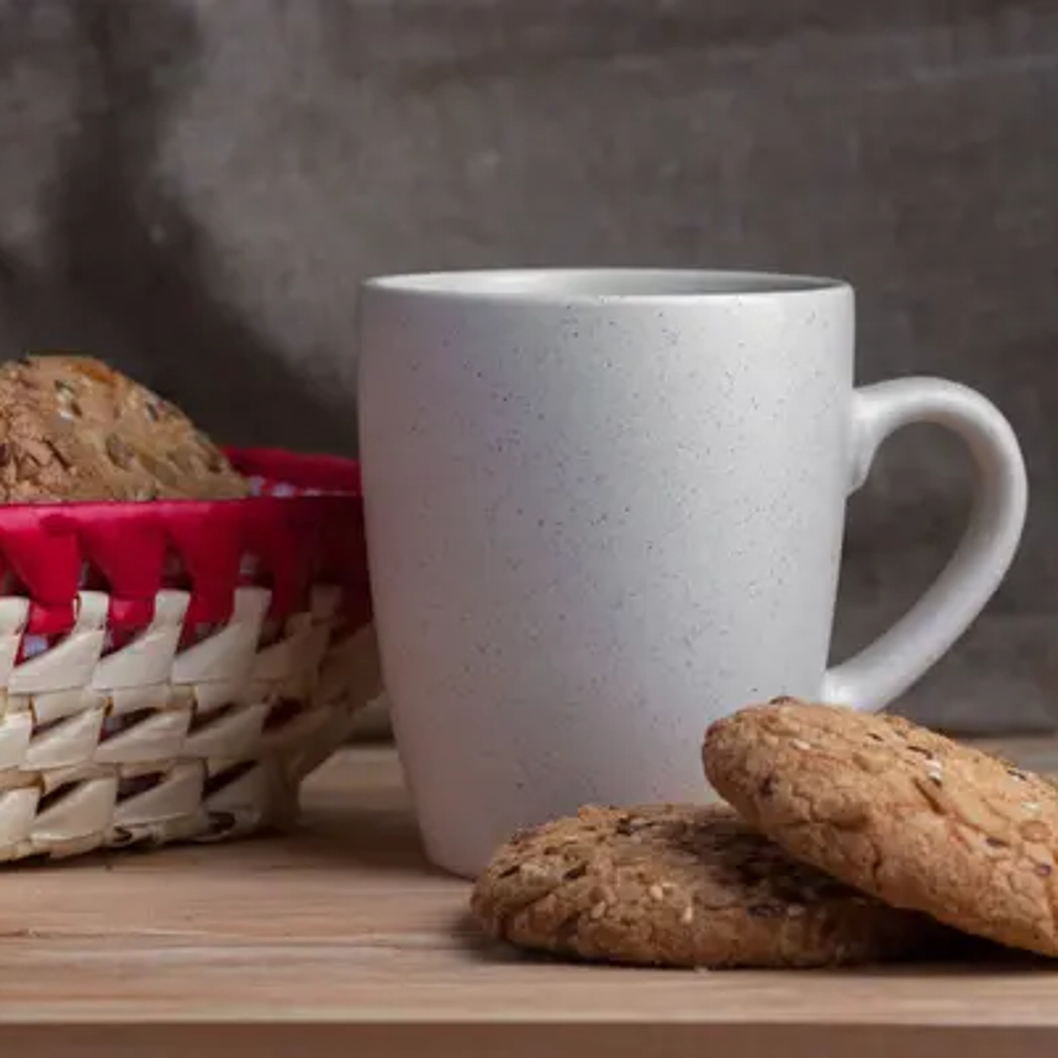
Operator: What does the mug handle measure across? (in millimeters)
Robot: 31 mm.
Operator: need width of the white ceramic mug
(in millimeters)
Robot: 94 mm.
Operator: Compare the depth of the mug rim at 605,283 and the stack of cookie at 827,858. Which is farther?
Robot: The mug rim.
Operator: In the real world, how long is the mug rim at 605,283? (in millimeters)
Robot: 88 mm.
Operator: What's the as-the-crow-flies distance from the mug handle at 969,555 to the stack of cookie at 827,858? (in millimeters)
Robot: 118 mm.
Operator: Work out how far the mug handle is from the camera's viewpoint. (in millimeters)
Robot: 721 mm.
